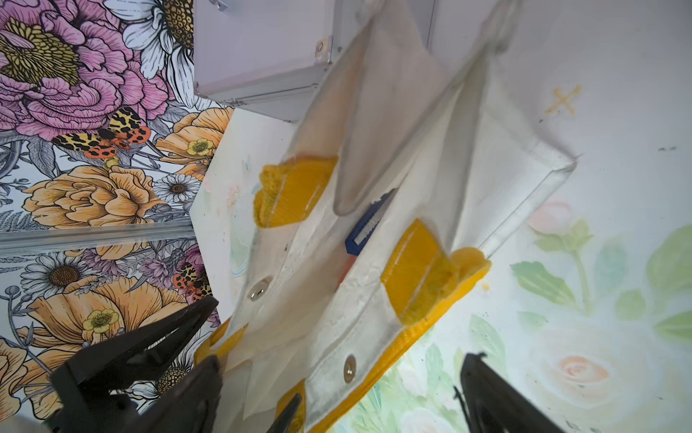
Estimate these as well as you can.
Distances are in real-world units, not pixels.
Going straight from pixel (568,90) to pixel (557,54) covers 1.3 inches.
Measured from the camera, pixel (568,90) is 8.3 inches away.
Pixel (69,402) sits 5.6 inches from the camera.
